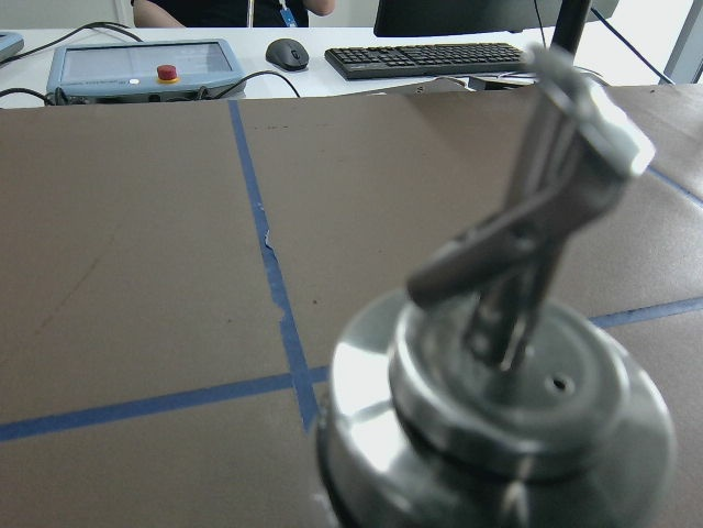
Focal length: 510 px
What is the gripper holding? Nothing visible
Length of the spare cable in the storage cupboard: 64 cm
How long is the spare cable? 64 cm
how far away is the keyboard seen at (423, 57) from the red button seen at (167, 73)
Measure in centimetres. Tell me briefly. 51.4 cm
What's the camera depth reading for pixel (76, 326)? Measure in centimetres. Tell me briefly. About 29.8 cm.
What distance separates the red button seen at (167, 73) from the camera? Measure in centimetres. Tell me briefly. About 78.4 cm from the camera.
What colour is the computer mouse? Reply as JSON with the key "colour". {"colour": "black"}
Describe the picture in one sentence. A blurry metal gripper reaches over a brown surface marked with strips of tape, with a desk holding computer equipment and part of a person behind it.
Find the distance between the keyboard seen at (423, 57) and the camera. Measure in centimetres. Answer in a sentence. The camera is 103.7 cm from the keyboard seen at (423, 57).
